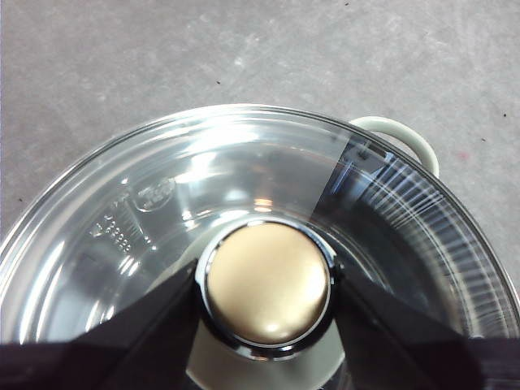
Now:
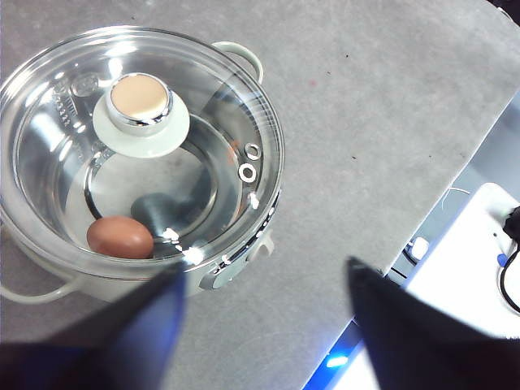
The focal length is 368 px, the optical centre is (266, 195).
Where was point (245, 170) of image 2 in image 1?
hidden
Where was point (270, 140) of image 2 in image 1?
[479, 297]
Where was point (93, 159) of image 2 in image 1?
hidden
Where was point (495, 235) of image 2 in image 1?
out of view
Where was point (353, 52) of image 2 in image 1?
[511, 109]
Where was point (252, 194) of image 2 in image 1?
out of view
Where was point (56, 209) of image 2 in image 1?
out of view
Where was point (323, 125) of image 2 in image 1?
[490, 220]
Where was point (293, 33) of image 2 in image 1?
[425, 88]
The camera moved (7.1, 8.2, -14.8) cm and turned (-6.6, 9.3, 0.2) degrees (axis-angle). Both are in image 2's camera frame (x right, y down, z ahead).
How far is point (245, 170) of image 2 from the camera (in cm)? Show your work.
Same point in image 1: hidden, so can't triangulate
Estimated depth ≈ 35.6 cm
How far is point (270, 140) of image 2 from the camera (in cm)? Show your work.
Same point in image 1: (479, 297)
Lens distortion: small
Corrected for the turn = (479, 297) rotated by (6.6, -9.3, -0.2) degrees = (402, 246)
Disparity in x = 402 − 270 = 132 px
Pixels from centre = 402 − 266 = 136 px
Depth = (focal length × move right − pixels from centre × move ahead) / disparity = (368 × 7.1 − 136 × (-14.8)) / 132 = (2612.8 − (-2012.8)) / 132 = 4625.6 / 132 = 35.0 cm
